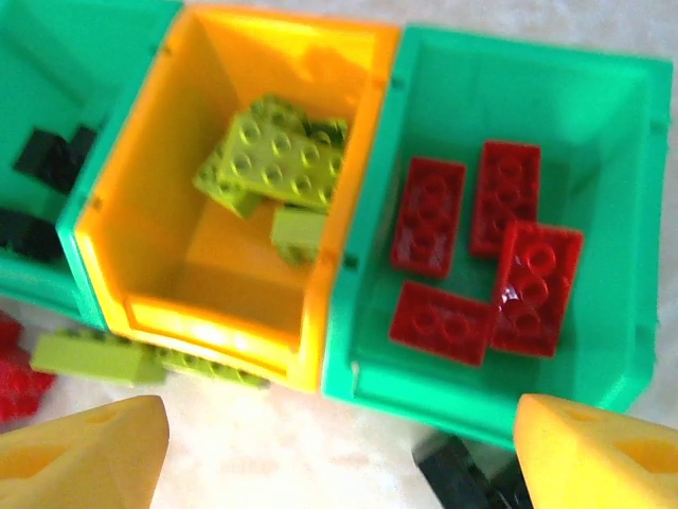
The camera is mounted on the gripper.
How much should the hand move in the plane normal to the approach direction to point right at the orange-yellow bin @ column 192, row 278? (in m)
0.091 m left; 0.051 m down
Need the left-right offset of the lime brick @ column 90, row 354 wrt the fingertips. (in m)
0.136 m left
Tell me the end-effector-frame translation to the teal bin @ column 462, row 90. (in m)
0.065 m right; 0.057 m up; 0.167 m forward
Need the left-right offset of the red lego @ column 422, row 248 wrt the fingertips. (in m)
0.045 m right
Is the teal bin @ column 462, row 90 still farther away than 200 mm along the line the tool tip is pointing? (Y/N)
N
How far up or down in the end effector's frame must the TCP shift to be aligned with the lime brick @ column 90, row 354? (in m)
0.073 m down
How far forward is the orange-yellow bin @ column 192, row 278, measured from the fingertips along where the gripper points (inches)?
6.3 in
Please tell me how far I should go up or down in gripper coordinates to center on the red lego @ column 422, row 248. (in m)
0.022 m down
